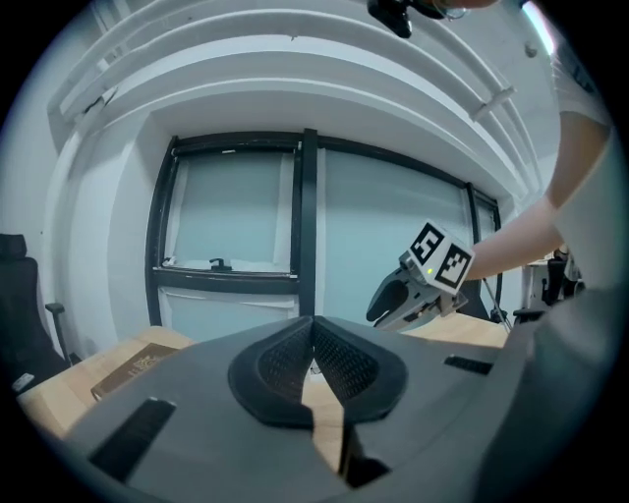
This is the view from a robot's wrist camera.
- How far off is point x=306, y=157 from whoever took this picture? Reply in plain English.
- Approximately 74.8 cm.
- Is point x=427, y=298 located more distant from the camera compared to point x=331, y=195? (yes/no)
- no
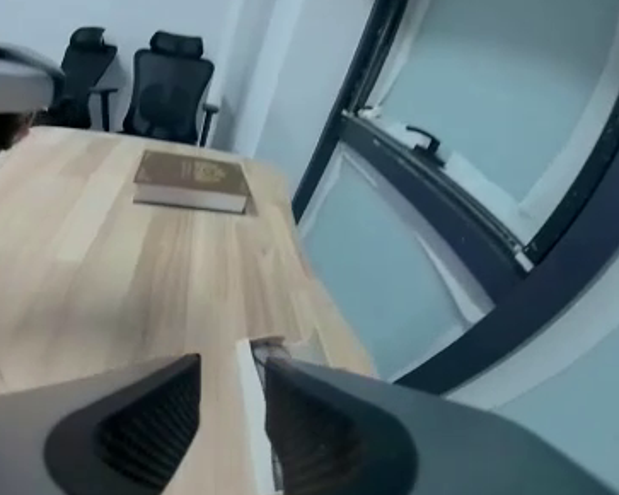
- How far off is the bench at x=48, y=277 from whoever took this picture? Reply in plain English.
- Approximately 22.4 cm.
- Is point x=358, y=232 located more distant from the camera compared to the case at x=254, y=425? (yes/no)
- yes
